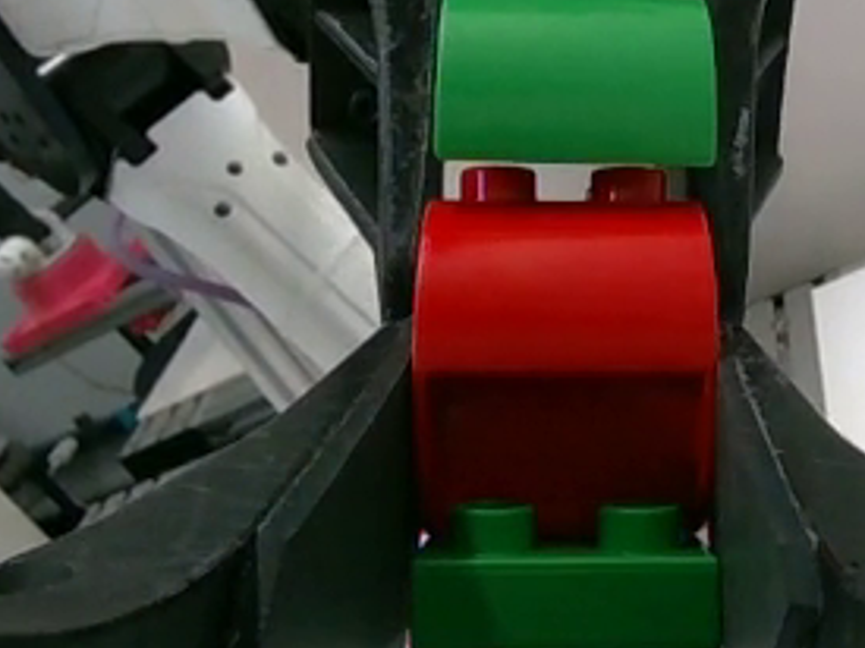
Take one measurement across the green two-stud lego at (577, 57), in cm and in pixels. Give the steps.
Actual size ~ 3.1 cm
Edges: (439, 54), (713, 61)
Size in the image = sqrt((713 - 439)**2 + (61 - 54)**2) = 274 px
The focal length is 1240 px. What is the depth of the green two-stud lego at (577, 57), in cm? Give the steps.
Depth = focal length * actual size / size in the image = 1240 * 3.1 / 274 = 14.0 cm
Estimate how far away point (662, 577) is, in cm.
12.6
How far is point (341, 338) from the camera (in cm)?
53.8
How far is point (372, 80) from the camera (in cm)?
20.5
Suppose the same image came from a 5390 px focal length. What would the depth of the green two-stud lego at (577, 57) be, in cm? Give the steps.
Depth = focal length * actual size / size in the image = 5390 * 3.1 / 274 = 61.0 cm
